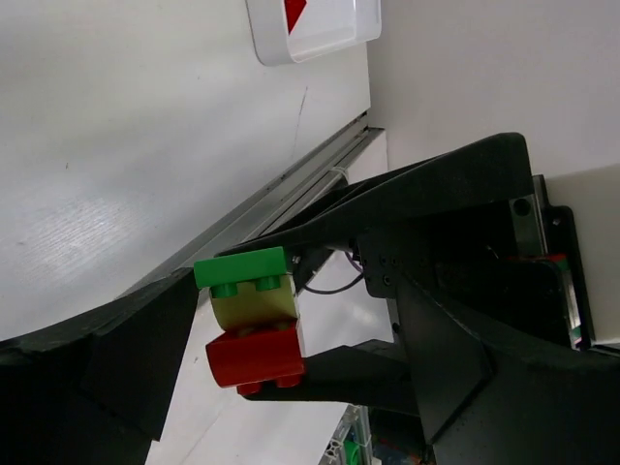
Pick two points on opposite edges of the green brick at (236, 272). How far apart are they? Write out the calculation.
True size ~ 3.2 cm
Edges: (195, 278), (286, 265)
Size in pixels = sqrt((286 - 195)**2 + (278 - 265)**2) = 92 px
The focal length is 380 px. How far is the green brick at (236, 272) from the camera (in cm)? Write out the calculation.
Distance from the camera = focal length * true size / size in pixels = 380 * 3.2 / 92 = 13.2 cm
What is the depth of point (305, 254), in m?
0.563
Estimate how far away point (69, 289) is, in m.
0.274
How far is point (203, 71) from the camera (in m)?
0.351
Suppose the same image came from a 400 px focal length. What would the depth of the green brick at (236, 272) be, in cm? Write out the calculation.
Distance from the camera = focal length * true size / size in pixels = 400 * 3.2 / 92 = 13.9 cm
